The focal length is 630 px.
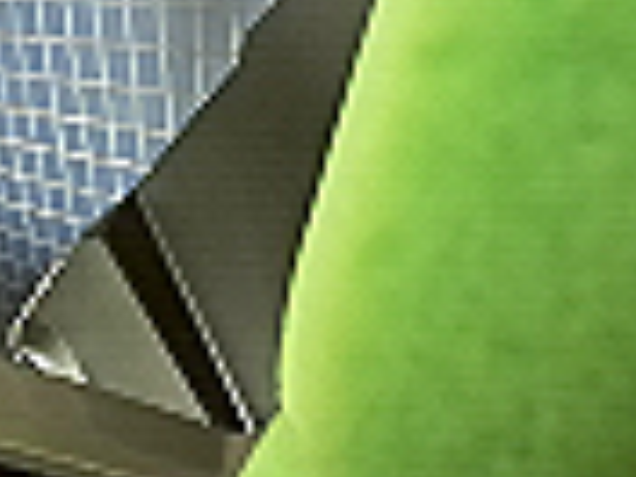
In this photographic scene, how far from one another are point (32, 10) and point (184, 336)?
57.6cm

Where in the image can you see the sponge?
(603,242)

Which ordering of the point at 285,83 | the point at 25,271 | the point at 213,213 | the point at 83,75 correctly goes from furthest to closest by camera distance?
the point at 25,271 > the point at 83,75 > the point at 213,213 > the point at 285,83

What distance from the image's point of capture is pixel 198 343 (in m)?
0.506

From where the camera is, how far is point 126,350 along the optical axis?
0.528 metres

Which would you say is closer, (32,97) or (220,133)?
(220,133)

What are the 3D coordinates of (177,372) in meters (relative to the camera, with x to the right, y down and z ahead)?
(-0.110, 0.104, 0.497)

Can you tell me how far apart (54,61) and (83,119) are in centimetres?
8.5

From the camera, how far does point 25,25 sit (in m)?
0.855

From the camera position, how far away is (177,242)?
19.58 inches

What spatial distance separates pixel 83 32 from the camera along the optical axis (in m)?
0.806

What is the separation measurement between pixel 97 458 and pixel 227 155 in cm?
22.9

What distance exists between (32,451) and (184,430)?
66 millimetres

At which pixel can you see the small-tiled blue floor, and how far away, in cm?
[75, 46], 82.2 cm

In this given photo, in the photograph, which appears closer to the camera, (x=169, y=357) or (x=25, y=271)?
(x=169, y=357)

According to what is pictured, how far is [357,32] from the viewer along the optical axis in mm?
326

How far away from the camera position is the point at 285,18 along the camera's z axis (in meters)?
0.349

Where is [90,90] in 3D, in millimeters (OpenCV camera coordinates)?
(-302, -197, 835)

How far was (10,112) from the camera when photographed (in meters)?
0.935
